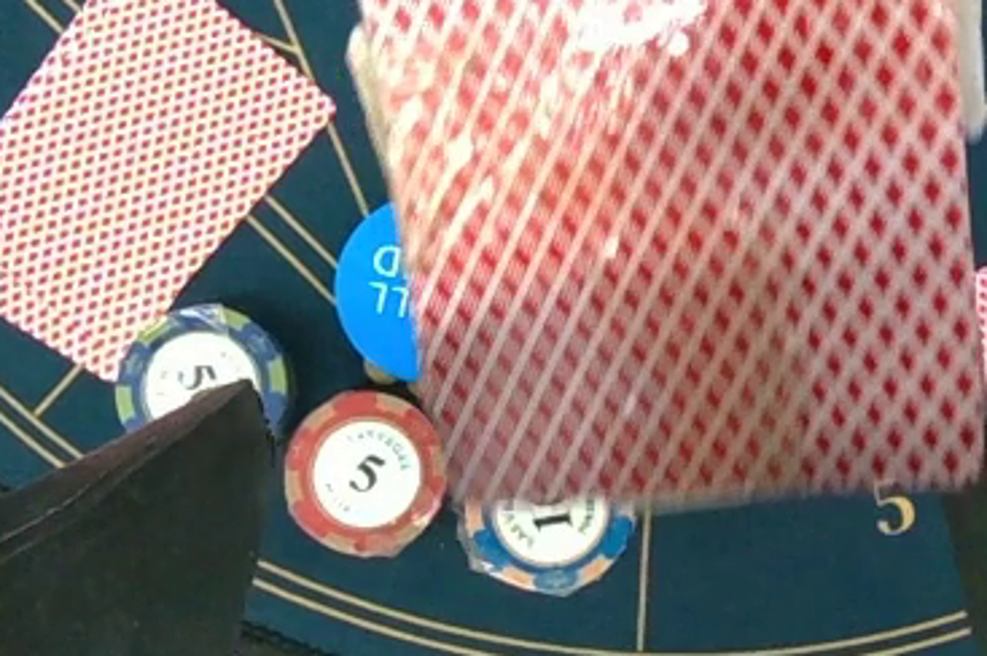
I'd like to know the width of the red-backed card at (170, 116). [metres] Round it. 0.06 metres
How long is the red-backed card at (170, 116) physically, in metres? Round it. close to 0.10 metres
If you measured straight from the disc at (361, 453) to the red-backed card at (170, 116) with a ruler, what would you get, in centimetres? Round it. Around 10 centimetres.
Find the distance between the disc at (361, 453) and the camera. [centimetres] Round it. The disc at (361, 453) sits about 29 centimetres away.
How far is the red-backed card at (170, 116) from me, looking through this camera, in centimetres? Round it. The depth is 31 centimetres.
